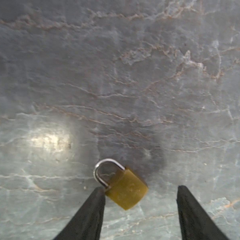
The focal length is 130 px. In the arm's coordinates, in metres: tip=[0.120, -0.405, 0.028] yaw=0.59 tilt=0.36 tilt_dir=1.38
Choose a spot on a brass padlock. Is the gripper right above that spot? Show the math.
Brass padlock: pixel (125, 188)
Where the gripper would land: (135, 190)
Offset right in the picture ≈ -0.008 m
Offset up in the picture ≈ 0.003 m
Picture right, in the arm's axes = (cos(yaw), sin(yaw)) = (cos(0.59), sin(0.59)) = (0.831, 0.556)
Picture up, in the arm's axes = (-sin(yaw), cos(yaw)) = (-0.556, 0.831)
Move = offset right × picture right + offset up × picture up = -0.008 × (0.831, 0.556) + 0.003 × (-0.556, 0.831) = (-0.008, -0.002) m
Goal = tip + move = (0.120, -0.405) + (-0.008, -0.002) = (0.112, -0.407) m
Distance to move = √((-0.008)² + (-0.002)²) = 0.008 m
Lined up (within 0.02 m)? 0.008 < 0.02, so yes
